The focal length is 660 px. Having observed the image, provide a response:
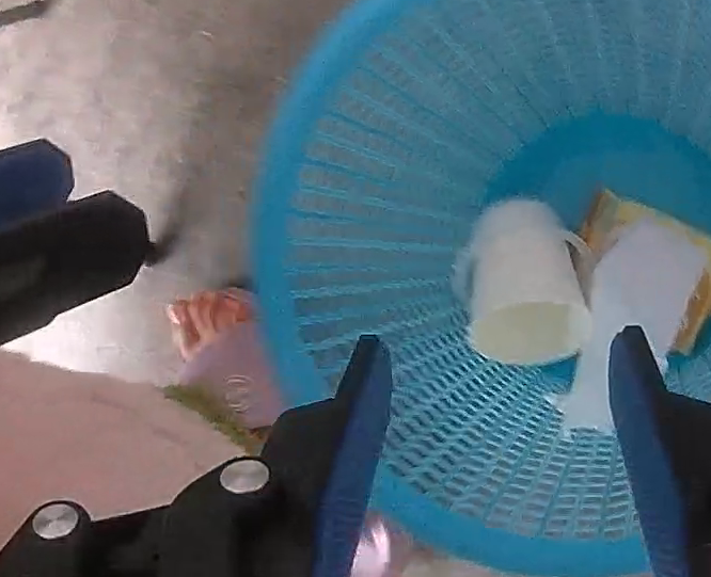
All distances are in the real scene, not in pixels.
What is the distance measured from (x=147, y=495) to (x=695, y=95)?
0.367 metres

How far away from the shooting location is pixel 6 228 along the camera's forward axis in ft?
0.329

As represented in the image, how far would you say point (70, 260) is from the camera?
0.107m

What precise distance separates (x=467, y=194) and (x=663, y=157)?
12.8 centimetres

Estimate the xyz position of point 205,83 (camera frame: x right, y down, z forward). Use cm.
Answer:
(-13.9, -17.7, 55.9)

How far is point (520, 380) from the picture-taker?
0.383 metres

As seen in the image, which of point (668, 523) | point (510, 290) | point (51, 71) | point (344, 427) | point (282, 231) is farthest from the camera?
point (51, 71)

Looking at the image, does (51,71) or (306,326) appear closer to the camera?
(306,326)

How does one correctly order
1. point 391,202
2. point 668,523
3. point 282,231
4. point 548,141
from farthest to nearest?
point 548,141, point 391,202, point 282,231, point 668,523

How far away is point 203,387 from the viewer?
0.468m

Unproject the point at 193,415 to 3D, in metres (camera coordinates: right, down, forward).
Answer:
(-0.107, 0.084, 0.417)

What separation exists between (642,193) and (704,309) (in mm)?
85

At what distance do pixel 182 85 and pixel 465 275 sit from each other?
34.1cm

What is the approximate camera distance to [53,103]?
66.2 cm

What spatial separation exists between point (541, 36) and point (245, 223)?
12.44 inches

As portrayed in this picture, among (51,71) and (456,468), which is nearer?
(456,468)

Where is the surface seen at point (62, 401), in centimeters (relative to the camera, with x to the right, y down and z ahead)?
(-17.7, 7.1, 36.4)

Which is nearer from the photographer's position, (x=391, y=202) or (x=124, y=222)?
(x=124, y=222)

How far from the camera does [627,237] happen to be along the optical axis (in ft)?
1.232

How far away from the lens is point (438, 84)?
0.299 metres

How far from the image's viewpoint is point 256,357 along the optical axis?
1.566 feet

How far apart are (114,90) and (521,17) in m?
0.478

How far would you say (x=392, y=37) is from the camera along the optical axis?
10.10 inches
